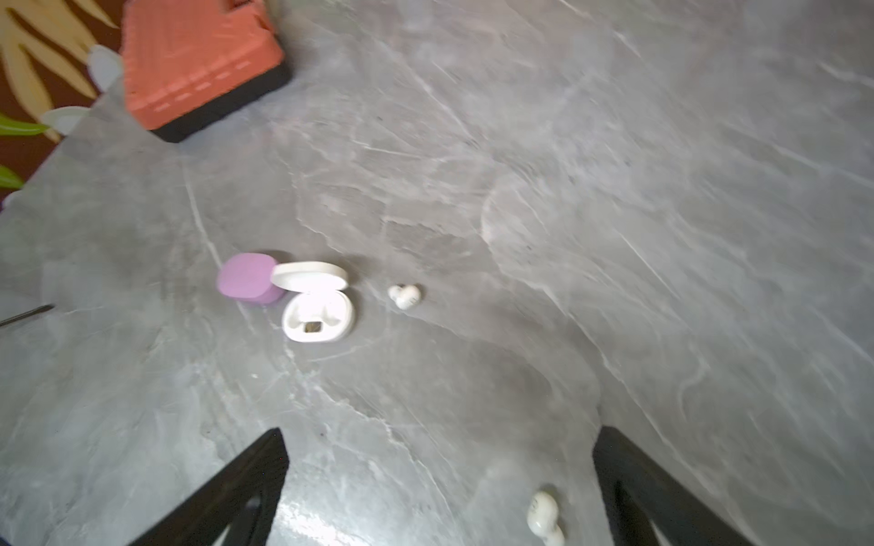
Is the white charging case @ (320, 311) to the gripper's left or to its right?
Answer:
Left
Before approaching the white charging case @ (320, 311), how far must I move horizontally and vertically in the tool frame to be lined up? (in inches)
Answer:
Left: 3.6 in; down: 2.1 in
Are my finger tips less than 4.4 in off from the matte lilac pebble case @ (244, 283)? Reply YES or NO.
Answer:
NO
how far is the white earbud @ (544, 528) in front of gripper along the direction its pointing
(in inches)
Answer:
Roughly 1.4 in
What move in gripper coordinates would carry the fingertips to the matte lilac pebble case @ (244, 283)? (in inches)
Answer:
Left: 6.5 in; down: 1.6 in; forward: 6.9 in
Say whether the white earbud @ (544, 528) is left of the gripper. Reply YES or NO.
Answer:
NO
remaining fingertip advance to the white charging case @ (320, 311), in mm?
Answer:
Roughly 151 mm
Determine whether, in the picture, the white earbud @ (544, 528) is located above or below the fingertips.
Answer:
Below
